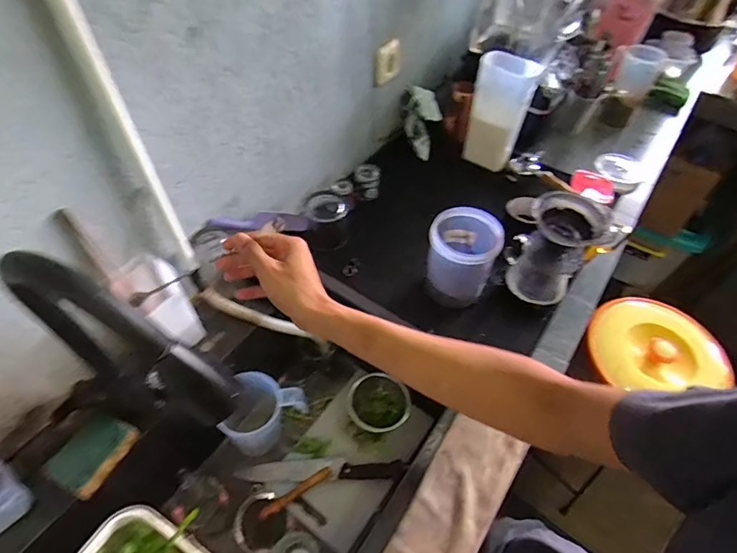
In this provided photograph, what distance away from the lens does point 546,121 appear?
3.663ft

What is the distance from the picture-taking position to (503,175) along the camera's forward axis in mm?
1047

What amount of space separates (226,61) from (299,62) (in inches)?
6.04

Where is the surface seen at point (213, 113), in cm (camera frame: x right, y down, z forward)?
(-22.7, -23.8, 64.3)

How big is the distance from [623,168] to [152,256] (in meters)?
1.146

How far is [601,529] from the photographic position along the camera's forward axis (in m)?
1.327

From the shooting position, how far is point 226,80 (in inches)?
25.02

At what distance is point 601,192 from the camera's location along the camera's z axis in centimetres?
104.4

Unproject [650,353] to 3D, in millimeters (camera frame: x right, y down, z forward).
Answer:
(601, 164, 933)

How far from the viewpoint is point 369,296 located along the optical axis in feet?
2.731

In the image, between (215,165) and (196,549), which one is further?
(215,165)

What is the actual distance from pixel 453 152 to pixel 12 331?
91.7cm

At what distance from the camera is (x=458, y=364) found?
46.3cm

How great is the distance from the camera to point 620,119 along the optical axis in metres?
1.218

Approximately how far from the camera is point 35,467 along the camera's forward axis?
1.995 ft

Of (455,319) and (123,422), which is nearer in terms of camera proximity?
(123,422)

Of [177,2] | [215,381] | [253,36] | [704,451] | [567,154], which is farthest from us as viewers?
[567,154]

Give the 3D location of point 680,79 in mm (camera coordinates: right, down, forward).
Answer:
(1005, -635, 1408)

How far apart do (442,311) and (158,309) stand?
486mm

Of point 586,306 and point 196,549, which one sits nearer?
point 196,549

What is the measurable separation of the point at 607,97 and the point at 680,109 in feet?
0.960

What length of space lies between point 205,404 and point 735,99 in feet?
5.547

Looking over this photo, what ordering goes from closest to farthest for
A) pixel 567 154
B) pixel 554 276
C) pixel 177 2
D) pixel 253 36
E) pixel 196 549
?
pixel 177 2, pixel 196 549, pixel 253 36, pixel 554 276, pixel 567 154
